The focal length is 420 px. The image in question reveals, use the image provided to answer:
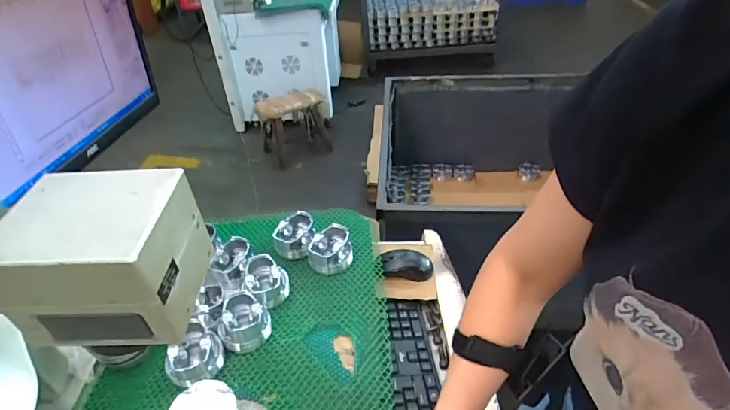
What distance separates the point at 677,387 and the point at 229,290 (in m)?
0.64

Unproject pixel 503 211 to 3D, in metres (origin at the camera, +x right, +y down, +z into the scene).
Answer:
(0.326, 0.014, 1.008)

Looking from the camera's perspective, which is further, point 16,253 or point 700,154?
point 16,253

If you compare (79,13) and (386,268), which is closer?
(79,13)

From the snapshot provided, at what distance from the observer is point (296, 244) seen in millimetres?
768

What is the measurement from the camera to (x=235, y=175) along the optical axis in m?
2.27

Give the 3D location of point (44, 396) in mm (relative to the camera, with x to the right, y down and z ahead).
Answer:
(-465, 277, 602)

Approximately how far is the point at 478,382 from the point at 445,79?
4.259 ft

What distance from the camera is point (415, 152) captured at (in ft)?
5.47

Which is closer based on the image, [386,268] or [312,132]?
[386,268]

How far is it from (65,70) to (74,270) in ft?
1.54

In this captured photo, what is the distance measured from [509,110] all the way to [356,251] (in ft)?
3.42

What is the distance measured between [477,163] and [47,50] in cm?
149.3

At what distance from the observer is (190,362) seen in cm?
60.7

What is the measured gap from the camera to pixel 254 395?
1.927 feet

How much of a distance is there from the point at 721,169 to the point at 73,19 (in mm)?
745

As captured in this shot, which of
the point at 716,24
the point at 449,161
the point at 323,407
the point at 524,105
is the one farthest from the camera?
the point at 449,161

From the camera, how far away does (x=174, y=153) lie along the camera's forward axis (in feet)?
7.51

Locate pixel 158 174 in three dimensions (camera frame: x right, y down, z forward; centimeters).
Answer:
(-16.0, -2.4, 31.8)

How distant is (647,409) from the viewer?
0.25m

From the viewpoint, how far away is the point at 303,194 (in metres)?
2.35

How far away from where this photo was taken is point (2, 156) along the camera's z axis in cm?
50.7

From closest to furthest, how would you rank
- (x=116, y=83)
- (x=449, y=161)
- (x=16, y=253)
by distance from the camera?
(x=16, y=253), (x=116, y=83), (x=449, y=161)
